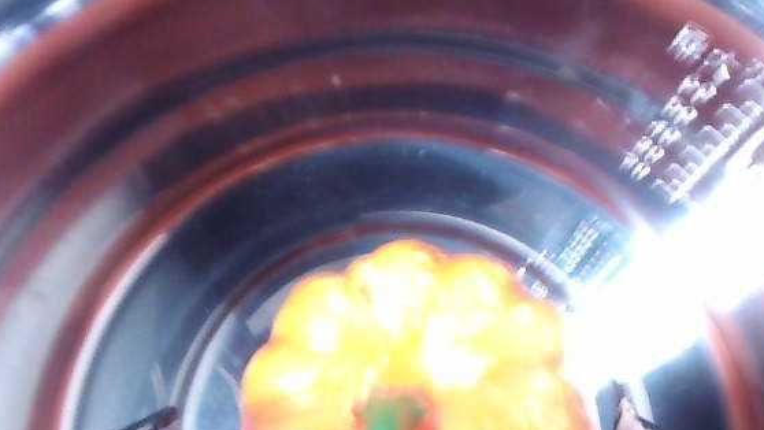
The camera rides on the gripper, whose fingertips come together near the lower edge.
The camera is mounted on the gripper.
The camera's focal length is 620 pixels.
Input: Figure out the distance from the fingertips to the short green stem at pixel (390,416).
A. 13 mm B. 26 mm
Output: B.
